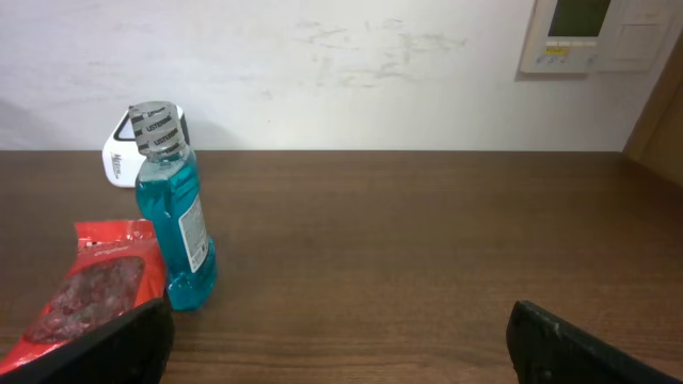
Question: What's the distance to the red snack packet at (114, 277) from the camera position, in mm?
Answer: about 289 mm

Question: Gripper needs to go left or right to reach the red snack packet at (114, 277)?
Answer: left

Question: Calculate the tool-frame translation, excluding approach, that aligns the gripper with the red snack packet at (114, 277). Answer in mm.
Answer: 190 mm left / 116 mm down

